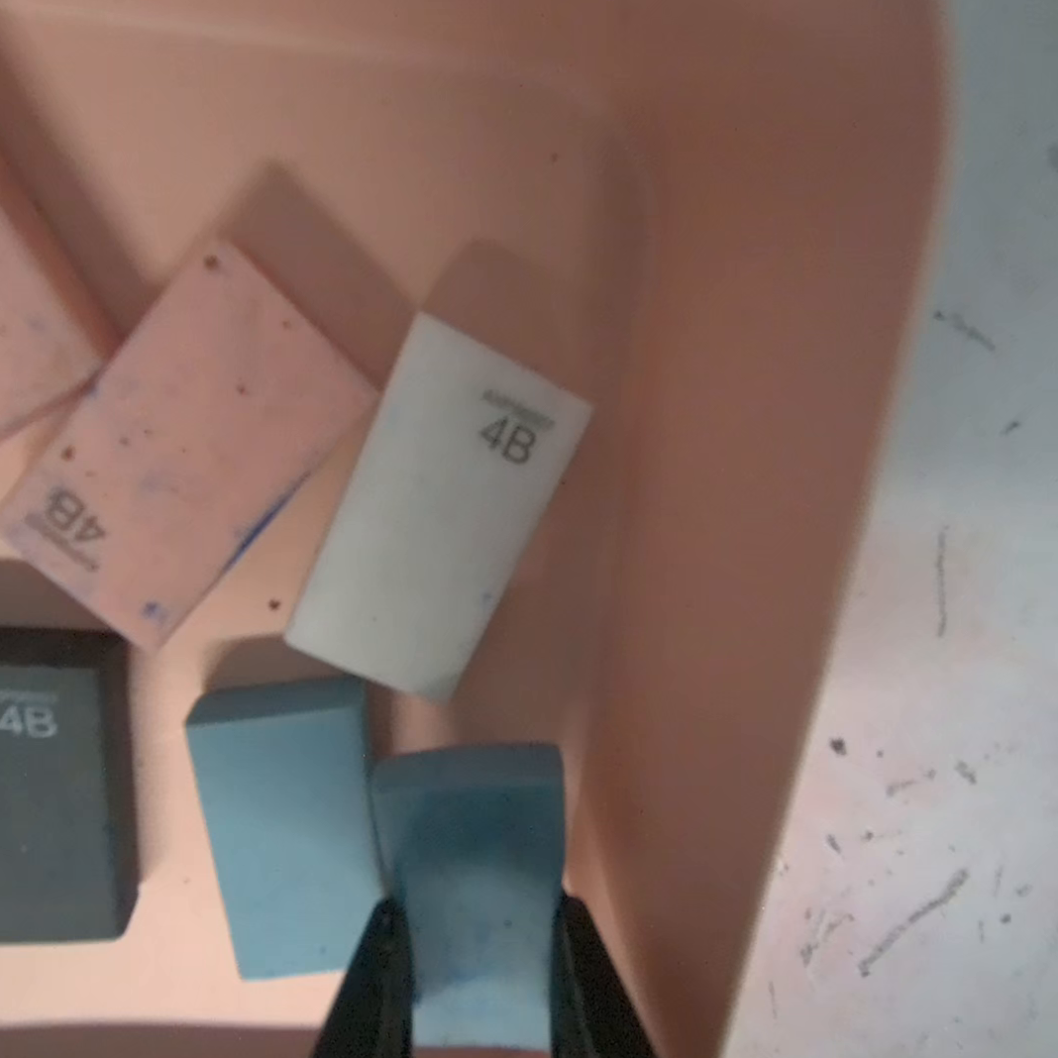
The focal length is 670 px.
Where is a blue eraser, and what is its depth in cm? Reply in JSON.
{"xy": [472, 806], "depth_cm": 8.5}
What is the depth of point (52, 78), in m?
0.076
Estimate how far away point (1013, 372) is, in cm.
10.1
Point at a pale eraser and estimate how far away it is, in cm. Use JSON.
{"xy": [478, 431], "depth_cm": 8.4}
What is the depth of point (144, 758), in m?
0.106
